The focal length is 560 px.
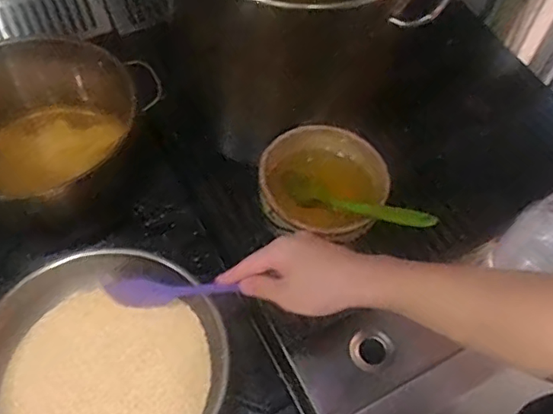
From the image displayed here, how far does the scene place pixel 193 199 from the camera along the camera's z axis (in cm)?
75.7

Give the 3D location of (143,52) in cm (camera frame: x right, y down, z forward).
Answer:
(-20.1, -23.4, 85.6)

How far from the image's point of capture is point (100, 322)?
647mm

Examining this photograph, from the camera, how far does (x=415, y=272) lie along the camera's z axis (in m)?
0.504

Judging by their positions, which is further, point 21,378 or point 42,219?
point 42,219

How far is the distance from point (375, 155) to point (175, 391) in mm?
360

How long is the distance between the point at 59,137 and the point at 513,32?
2.747 ft

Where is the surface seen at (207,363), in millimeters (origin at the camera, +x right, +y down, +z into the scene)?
(-76, 172, 620)

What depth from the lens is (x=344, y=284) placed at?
52.2 centimetres

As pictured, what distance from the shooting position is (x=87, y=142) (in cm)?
82.0

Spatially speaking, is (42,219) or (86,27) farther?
(86,27)

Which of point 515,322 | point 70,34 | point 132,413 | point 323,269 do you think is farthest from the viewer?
point 70,34

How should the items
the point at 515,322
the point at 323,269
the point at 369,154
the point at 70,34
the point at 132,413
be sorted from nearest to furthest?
1. the point at 515,322
2. the point at 323,269
3. the point at 132,413
4. the point at 369,154
5. the point at 70,34

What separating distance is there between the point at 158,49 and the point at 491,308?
2.024ft

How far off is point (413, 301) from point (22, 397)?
0.415 m

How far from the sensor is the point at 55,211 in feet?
2.325

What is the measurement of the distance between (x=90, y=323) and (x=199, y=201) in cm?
21.0

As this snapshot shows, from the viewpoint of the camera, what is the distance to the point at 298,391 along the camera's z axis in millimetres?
651

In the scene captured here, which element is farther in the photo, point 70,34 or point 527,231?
point 70,34

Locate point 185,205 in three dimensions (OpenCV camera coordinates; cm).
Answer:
(-12.2, -0.2, 75.8)

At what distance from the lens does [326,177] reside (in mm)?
717

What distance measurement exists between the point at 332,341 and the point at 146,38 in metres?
0.525

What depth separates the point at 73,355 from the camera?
0.625 metres
